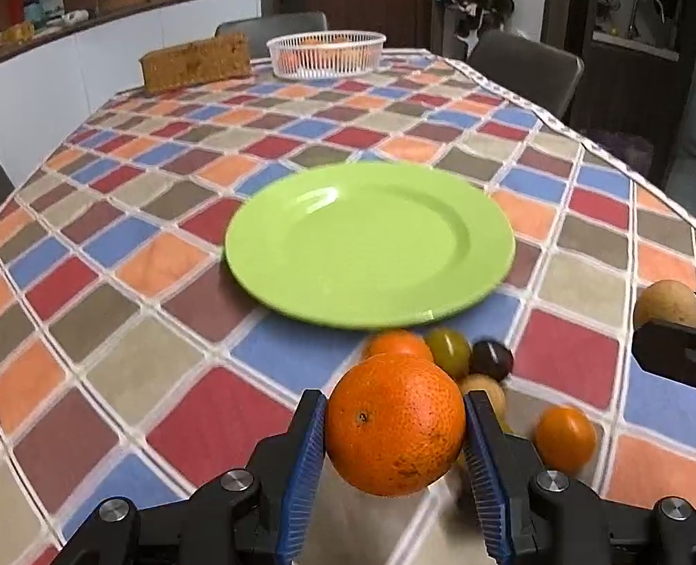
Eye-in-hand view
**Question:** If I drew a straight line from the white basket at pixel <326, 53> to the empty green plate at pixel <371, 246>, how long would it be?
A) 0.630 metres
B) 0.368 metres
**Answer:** A

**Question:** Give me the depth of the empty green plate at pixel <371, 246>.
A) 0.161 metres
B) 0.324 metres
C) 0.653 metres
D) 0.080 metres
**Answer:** B

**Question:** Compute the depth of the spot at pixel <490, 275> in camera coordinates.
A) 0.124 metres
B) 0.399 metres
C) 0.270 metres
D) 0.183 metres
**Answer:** C

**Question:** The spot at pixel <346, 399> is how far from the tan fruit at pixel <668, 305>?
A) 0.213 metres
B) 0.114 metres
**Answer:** B

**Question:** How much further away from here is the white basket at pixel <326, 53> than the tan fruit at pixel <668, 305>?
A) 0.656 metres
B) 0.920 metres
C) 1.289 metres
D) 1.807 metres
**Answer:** A

